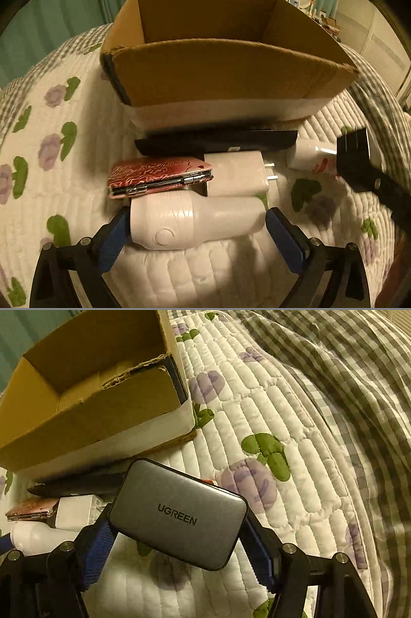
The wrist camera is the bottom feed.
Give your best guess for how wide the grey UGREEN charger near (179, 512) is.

4.1 centimeters

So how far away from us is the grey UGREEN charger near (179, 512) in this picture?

9.4 centimeters

